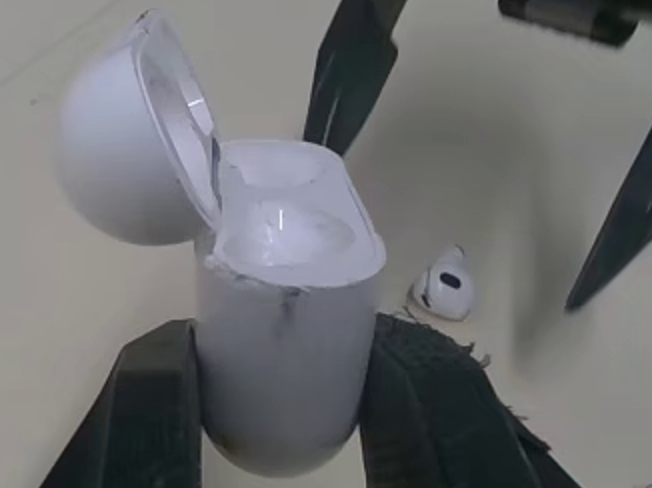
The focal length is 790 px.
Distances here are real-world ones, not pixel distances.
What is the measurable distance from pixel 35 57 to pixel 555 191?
0.23 meters

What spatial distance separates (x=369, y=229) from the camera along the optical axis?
85mm

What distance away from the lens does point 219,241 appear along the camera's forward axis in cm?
7.9

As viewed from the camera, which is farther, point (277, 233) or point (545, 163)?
point (545, 163)

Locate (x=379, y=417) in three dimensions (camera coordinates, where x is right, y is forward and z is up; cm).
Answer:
(0.5, 8.1, -1.8)

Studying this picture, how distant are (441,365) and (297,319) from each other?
0.049 feet

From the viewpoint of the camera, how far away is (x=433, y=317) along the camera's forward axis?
22.9 centimetres

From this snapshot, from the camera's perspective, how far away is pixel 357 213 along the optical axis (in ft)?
0.28

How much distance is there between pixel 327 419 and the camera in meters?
0.08

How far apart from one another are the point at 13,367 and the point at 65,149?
0.468 ft

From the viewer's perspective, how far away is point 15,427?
185 mm

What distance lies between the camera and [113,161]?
0.251 ft

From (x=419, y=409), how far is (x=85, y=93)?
45mm

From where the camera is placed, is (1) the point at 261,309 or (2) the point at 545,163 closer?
(1) the point at 261,309

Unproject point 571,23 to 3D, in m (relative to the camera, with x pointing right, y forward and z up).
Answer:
(0.060, 0.210, 0.055)

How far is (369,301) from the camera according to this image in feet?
0.27

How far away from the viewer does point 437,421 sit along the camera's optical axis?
72 mm

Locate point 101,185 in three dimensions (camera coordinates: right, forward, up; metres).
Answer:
(-0.023, 0.078, 0.006)

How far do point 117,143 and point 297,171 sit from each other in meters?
0.02

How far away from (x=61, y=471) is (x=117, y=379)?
0.01 metres
